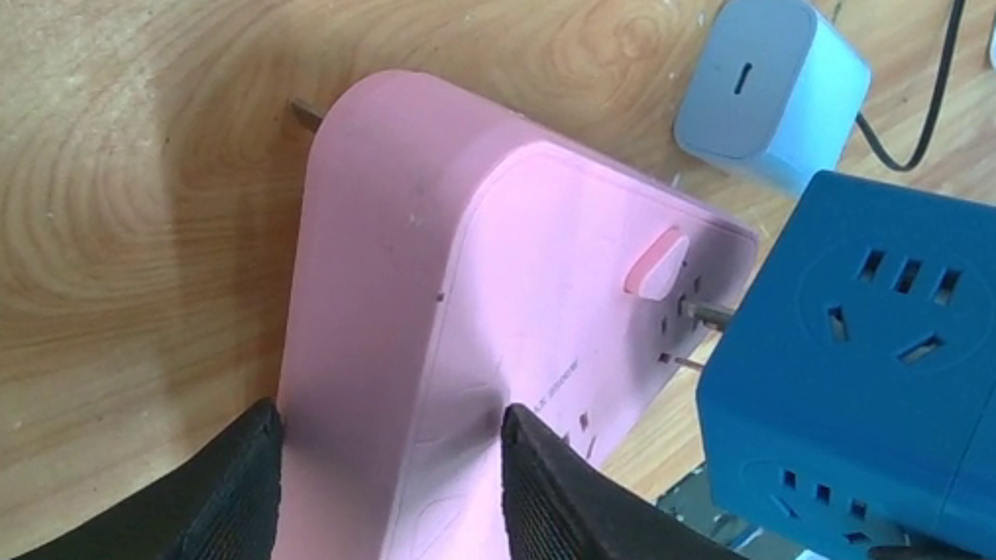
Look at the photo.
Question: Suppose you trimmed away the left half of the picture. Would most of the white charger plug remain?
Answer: Yes

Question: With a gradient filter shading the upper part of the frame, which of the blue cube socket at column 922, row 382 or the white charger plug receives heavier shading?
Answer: The white charger plug

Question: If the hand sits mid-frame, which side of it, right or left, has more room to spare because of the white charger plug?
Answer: Left

